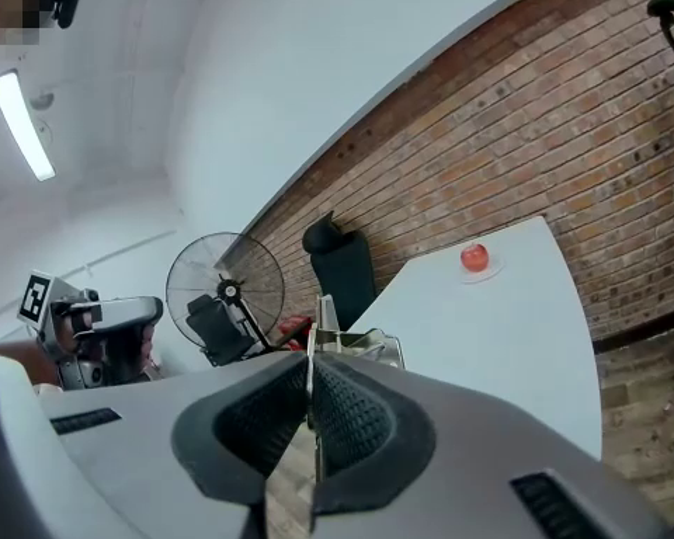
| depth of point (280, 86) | 84 cm |
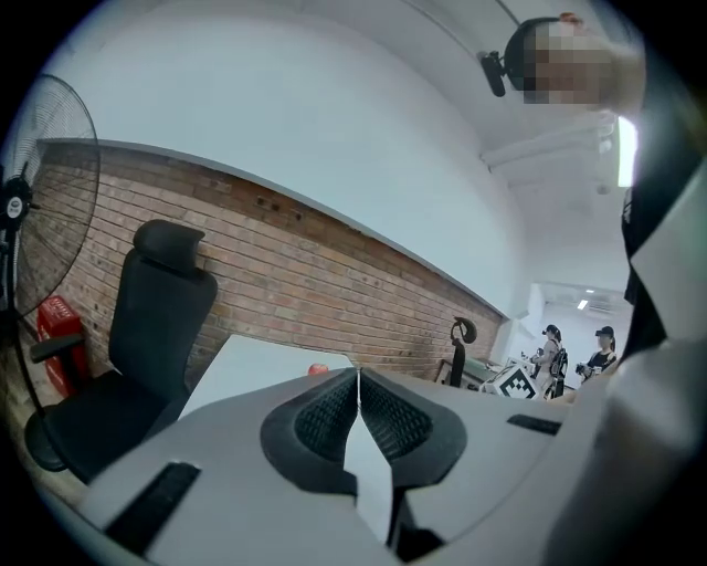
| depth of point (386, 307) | 105 cm |
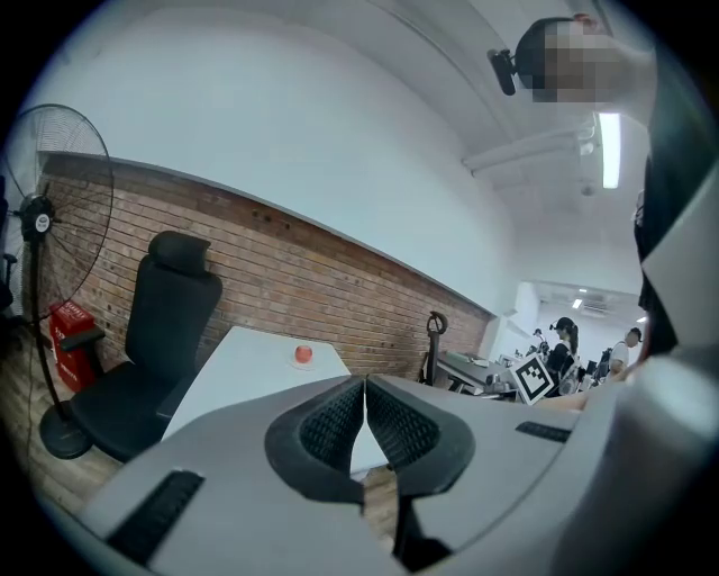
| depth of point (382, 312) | 131 cm |
